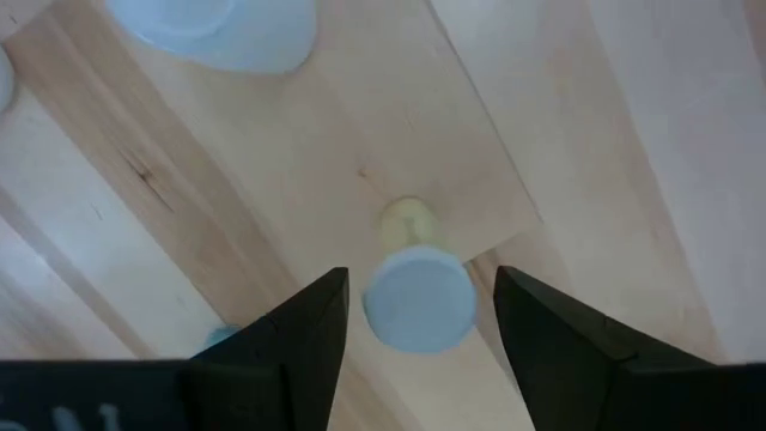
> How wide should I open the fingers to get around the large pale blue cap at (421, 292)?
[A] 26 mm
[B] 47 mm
A
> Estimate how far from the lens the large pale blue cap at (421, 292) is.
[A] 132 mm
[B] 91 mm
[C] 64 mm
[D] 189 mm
B
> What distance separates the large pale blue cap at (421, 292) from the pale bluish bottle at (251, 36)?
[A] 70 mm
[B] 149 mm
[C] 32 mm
A
